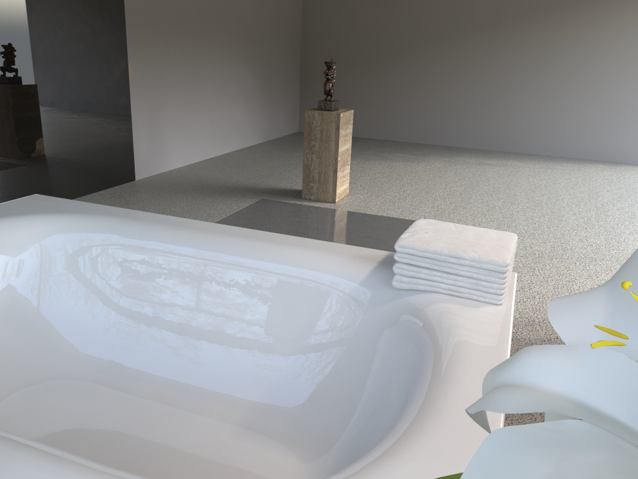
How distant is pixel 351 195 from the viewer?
4598 millimetres

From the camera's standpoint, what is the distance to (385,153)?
260 inches

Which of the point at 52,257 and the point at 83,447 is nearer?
the point at 83,447

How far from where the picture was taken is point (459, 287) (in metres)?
1.52

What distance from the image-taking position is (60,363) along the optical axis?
1931 mm

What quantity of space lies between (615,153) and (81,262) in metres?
6.53

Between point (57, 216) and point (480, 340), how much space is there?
1.60 metres

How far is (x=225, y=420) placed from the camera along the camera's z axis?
172 centimetres

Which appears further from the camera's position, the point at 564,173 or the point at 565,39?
the point at 565,39

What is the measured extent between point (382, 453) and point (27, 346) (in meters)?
1.50

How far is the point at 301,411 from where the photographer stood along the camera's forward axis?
1.68 metres

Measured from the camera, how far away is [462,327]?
1.36 metres

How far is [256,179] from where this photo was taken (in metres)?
4.99

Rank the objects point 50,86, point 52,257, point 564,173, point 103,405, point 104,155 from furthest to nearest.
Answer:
point 564,173
point 104,155
point 50,86
point 52,257
point 103,405

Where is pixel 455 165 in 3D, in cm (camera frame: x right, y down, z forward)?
(149, -75, 606)

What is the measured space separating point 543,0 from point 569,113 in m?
1.37

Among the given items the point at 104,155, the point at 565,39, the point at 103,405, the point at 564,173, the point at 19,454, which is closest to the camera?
the point at 19,454

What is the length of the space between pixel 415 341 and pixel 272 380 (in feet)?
1.79

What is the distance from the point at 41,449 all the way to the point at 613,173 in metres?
6.39

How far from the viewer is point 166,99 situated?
16.4 feet

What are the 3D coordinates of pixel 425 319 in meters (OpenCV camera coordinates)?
(0.28, 0.23, 1.47)

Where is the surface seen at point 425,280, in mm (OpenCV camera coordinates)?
(301, 131, 1557)

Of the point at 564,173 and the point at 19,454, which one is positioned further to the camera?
the point at 564,173
